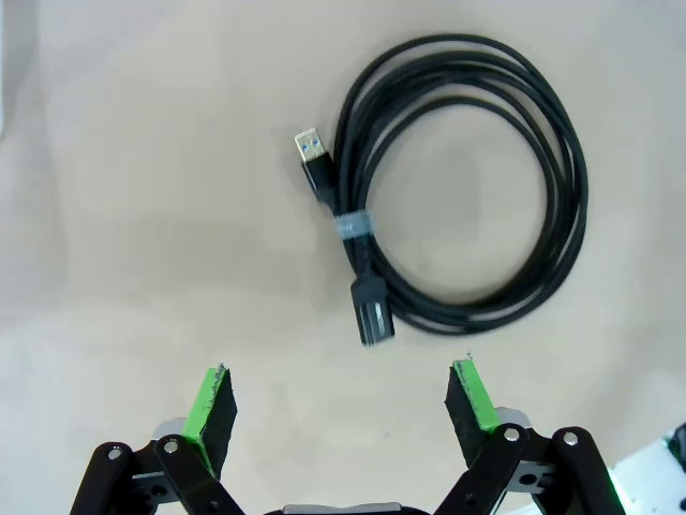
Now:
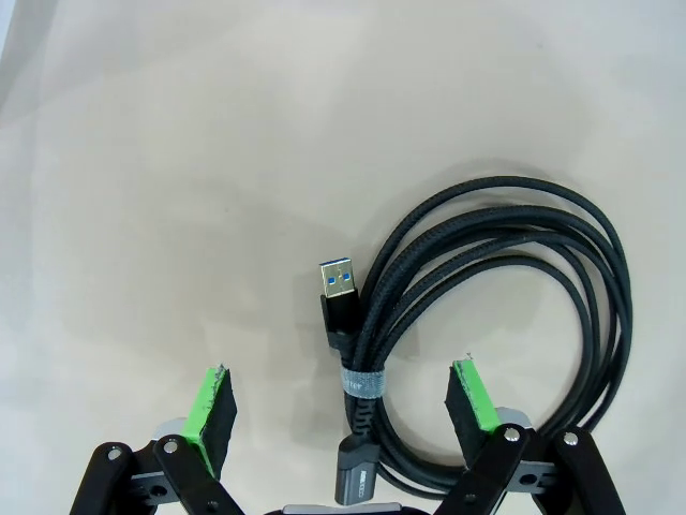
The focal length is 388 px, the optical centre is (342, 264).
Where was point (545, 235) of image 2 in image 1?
[472, 75]
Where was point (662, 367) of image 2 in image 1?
[631, 187]
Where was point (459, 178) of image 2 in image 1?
[387, 47]
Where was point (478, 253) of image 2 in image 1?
[421, 99]
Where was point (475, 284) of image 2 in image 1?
[424, 125]
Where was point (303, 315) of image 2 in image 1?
[292, 179]
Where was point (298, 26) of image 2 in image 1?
out of view
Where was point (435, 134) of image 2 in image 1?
[360, 20]
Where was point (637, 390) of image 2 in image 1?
[612, 210]
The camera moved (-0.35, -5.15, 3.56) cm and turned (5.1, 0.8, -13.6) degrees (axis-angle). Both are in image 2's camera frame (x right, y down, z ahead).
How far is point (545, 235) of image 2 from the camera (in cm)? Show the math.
In image 1: (472, 75)
Lens distortion: too large to triangulate
Depth by eye ≈ 14.9 cm
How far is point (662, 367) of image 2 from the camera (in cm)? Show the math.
In image 1: (631, 187)
Lens distortion: too large to triangulate
Depth by eye ≈ 17.9 cm
